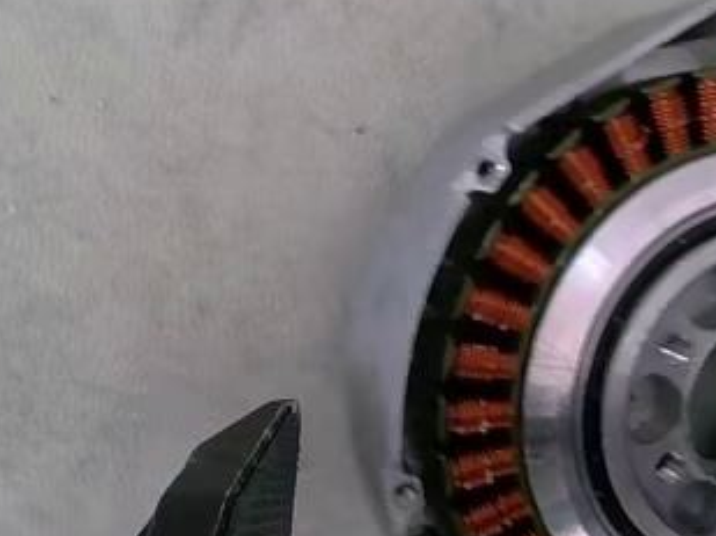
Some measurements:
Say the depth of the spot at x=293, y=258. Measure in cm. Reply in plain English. Measured from the camera, the spot at x=293, y=258 is 11.8 cm away.
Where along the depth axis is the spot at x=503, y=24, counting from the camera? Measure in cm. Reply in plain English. From where the picture was taken, the spot at x=503, y=24 is about 12.4 cm away.
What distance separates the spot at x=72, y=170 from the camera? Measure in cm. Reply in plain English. Looking through the camera, the spot at x=72, y=170 is about 11.1 cm away.
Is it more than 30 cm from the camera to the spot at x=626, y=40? No.
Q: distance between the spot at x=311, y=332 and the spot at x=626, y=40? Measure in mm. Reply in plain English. The Euclidean distance from the spot at x=311, y=332 to the spot at x=626, y=40 measures 55 mm.
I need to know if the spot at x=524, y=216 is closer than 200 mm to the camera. Yes.
